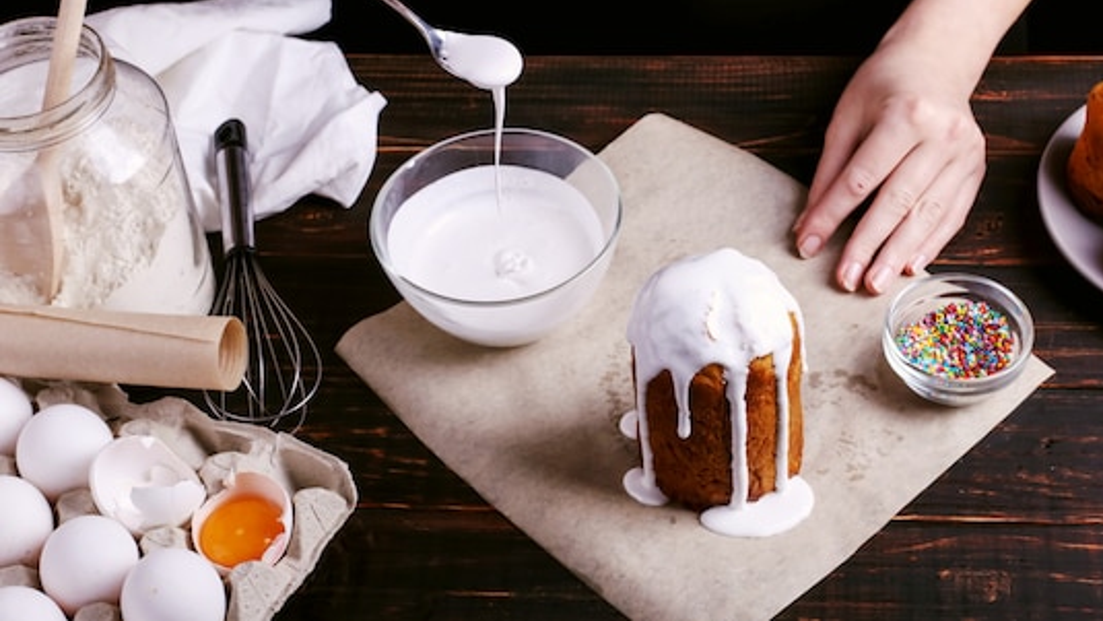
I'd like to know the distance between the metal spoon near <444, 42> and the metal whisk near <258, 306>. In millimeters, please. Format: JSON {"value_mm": 175}
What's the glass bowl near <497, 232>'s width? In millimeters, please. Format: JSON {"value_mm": 133}
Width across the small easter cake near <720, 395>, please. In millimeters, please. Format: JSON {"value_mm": 80}
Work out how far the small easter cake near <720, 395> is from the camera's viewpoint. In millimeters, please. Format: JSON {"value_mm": 1036}
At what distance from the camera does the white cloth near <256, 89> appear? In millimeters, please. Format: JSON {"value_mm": 1283}
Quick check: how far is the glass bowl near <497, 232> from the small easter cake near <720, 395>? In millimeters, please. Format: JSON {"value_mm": 191}
